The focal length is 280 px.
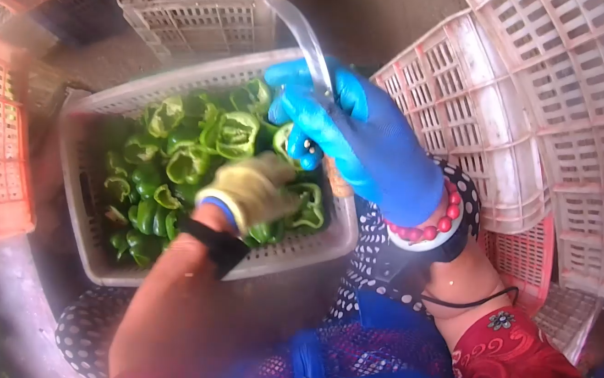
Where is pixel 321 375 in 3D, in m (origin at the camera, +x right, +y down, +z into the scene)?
(0.025, 0.174, 0.220)

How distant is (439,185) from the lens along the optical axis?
18.7 cm

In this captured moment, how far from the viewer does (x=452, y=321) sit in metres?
0.272

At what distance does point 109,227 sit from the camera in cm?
46.0

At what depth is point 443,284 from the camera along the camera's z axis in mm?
254

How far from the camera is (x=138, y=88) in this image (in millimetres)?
398

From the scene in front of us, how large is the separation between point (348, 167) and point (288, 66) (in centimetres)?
9.1

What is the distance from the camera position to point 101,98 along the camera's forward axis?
0.388m

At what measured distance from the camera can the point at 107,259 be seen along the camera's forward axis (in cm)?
44.6

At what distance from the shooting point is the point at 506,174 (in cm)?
28.3

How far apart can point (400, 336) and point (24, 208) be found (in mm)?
568

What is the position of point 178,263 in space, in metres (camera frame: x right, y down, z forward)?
(-0.135, 0.088, 0.289)

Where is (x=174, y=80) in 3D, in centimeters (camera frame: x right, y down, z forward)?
(-20.8, -17.7, 40.6)

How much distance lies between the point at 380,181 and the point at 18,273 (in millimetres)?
611

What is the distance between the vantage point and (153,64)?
0.641 meters
